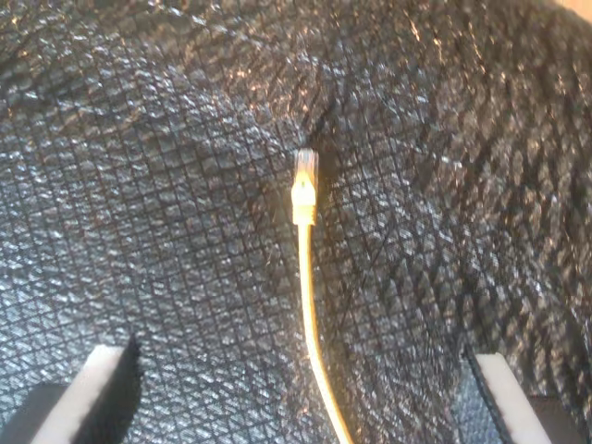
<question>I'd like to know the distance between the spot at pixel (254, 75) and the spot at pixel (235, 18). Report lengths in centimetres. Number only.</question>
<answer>3.0</answer>
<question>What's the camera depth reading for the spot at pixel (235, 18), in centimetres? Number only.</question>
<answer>28.9</answer>
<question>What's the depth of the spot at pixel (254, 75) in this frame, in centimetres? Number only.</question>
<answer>29.0</answer>
